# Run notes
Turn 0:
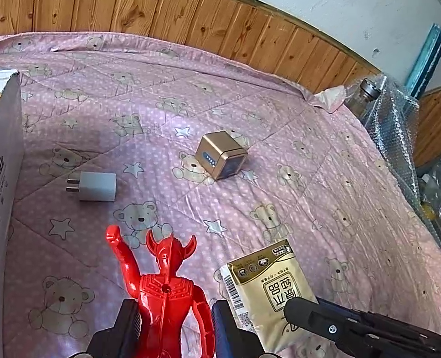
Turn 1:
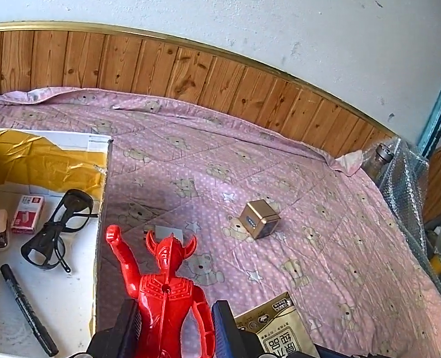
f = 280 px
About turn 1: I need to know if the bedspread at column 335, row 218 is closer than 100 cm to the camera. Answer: Yes.
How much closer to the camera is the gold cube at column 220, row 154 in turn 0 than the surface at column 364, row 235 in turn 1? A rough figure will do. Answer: 30 cm.
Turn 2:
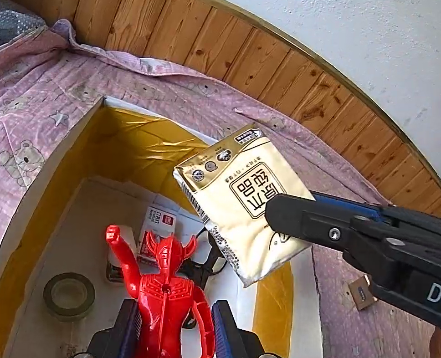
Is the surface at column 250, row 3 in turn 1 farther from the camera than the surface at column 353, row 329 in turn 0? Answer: Yes.
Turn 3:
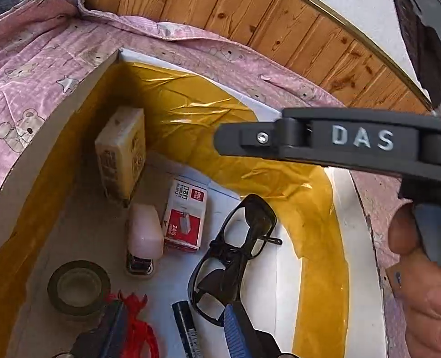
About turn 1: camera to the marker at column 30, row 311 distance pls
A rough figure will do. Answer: 23 cm.
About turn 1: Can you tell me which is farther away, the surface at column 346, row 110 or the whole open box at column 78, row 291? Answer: The surface at column 346, row 110.
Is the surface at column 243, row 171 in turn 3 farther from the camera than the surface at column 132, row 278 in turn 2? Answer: Yes.
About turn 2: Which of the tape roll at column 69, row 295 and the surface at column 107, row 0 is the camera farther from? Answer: The surface at column 107, row 0.
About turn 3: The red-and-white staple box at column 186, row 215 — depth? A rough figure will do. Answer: 26 cm.
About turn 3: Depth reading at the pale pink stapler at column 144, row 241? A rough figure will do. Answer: 19 cm.
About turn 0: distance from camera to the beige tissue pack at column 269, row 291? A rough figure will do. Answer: 18 cm.
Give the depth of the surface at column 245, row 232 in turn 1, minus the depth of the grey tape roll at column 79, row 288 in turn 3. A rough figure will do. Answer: 32 cm.
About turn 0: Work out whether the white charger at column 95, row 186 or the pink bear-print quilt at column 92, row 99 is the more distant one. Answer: The pink bear-print quilt.
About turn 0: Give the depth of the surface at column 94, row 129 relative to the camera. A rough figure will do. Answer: 38 cm.
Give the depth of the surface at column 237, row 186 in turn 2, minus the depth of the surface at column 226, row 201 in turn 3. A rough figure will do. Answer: -17 cm.
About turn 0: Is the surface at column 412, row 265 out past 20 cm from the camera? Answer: Yes.
